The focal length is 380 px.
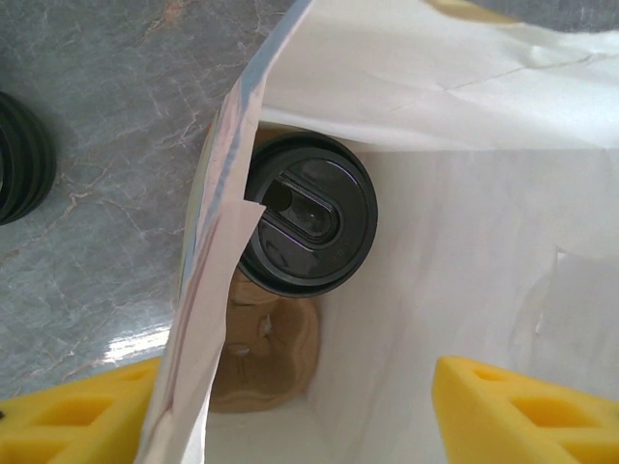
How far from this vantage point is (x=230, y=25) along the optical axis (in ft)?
0.930

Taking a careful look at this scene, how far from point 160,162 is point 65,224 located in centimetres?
8.2

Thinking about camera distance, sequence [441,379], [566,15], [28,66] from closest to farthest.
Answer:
[441,379] < [28,66] < [566,15]

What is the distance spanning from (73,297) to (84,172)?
95 millimetres

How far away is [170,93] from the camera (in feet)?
0.919

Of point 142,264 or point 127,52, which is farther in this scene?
point 142,264

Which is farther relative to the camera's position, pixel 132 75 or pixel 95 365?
pixel 95 365

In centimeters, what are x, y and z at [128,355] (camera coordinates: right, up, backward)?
(-14.4, -10.0, -30.7)

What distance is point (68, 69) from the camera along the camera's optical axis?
259 mm

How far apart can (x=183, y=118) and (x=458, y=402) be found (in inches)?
10.64

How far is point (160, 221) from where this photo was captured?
0.295 meters

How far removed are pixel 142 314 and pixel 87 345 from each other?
0.047 metres

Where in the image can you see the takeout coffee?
(308, 215)

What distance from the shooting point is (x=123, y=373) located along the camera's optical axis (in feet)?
0.261

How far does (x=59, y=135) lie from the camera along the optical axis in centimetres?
26.5

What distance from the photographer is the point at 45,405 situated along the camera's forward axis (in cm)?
6.7

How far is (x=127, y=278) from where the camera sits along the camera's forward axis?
0.296 m

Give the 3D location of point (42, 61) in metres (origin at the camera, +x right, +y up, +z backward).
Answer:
(-0.177, 0.116, -0.254)
